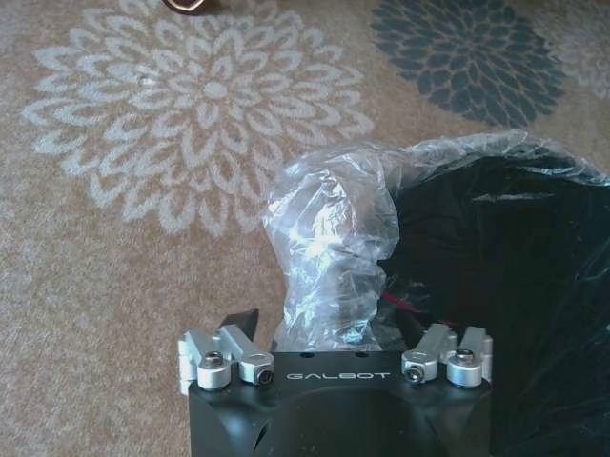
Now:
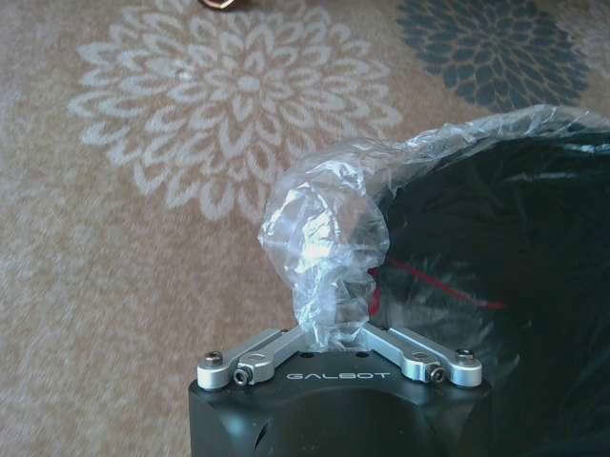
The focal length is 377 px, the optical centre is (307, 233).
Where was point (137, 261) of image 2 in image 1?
[90, 277]
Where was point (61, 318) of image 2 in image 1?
[5, 339]
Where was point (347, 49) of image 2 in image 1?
[319, 55]
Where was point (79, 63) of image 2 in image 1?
[35, 67]
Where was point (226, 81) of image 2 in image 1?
[191, 87]
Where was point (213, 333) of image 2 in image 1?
[167, 353]
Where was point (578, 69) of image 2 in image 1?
[554, 76]
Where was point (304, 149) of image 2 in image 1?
[270, 158]
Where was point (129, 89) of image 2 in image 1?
[88, 96]
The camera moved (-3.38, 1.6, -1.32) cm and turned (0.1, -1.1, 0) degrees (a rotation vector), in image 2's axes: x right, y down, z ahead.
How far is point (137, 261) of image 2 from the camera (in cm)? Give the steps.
Match in image 1: (90, 277)
Lens distortion: small
With the camera's turn undone = (90, 277) rotated by (-0.1, 1.1, 0) degrees = (99, 277)
Parallax in x = 99 - 137 = -38 px
Pixels from centre = 99 - 307 = -208 px
Depth = (focal length × move right - pixels from centre × move ahead) / parallax = (377 × (-3.38) - (-208) × (-1.32)) / (-38) = (-1274.26 - 274.56) / (-38) = -1548.82 / (-38) = 40.8 cm
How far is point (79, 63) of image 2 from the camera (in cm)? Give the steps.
Match in image 1: (35, 67)
Lens distortion: small
With the camera's turn undone = (35, 67) rotated by (-0.1, 1.1, 0) degrees = (46, 70)
Parallax in x = 46 - 79 = -33 px
Pixels from centre = 46 - 307 = -261 px
Depth = (focal length × move right - pixels from centre × move ahead) / parallax = (377 × (-3.38) - (-261) × (-1.32)) / (-33) = (-1274.26 - 344.52) / (-33) = -1618.78 / (-33) = 49.1 cm
